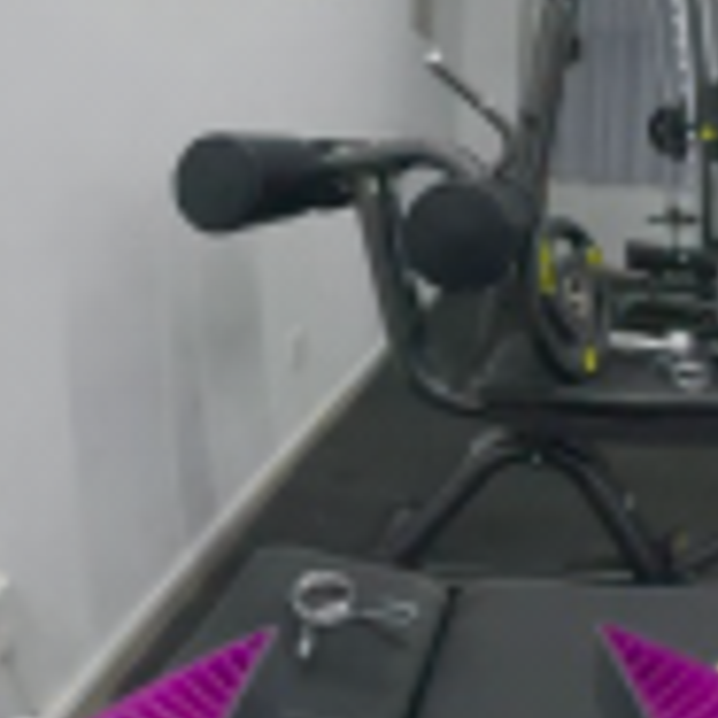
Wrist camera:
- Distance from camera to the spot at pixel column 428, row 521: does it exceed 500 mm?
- Yep.
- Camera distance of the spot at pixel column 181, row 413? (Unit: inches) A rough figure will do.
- 55 in.
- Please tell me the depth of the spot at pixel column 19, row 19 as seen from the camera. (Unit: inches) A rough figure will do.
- 31 in.
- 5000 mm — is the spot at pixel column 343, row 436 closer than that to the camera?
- Yep.
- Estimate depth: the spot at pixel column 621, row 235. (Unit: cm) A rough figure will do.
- 450 cm.
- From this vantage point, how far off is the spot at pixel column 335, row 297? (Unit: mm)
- 2263 mm.
